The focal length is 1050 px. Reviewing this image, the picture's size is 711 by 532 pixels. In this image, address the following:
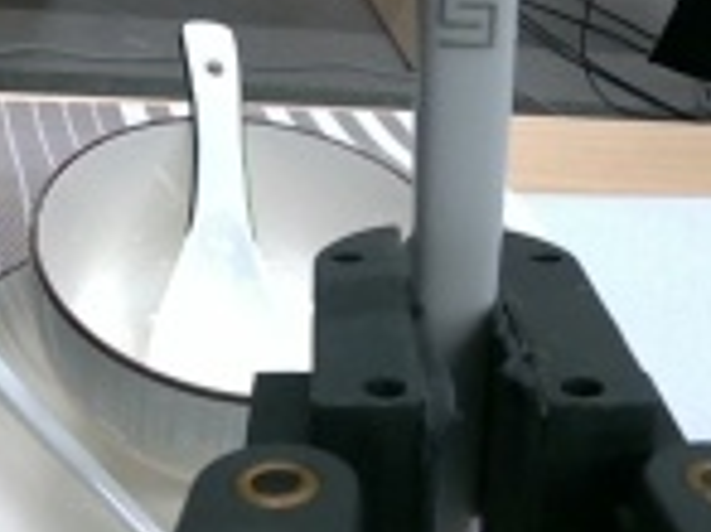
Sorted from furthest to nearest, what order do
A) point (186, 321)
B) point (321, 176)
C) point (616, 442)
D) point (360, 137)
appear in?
point (360, 137)
point (321, 176)
point (186, 321)
point (616, 442)

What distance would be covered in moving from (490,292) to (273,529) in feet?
0.117

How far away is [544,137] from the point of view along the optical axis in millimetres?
537

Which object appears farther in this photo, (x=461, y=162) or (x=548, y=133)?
(x=548, y=133)

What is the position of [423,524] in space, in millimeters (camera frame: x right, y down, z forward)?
(5, 20, 82)

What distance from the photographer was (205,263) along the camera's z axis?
0.968ft

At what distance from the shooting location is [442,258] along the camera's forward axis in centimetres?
9.3

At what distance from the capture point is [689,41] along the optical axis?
5.843ft

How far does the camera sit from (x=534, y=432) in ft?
0.260

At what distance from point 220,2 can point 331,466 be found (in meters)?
2.022

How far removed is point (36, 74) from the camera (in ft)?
5.432

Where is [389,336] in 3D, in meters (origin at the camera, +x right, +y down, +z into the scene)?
(0.003, 0.006, 0.088)

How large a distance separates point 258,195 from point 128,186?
39 mm

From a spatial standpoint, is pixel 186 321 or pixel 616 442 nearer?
pixel 616 442

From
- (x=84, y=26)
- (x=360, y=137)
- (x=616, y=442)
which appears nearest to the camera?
(x=616, y=442)

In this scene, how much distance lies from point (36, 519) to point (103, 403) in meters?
0.052

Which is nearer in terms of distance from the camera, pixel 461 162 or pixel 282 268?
pixel 461 162

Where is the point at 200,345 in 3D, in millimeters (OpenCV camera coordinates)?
(-43, 22, 289)

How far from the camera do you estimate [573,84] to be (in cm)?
207.2

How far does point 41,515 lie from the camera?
0.899 ft

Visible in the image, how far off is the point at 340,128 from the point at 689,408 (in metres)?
0.209

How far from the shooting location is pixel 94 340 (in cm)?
23.0
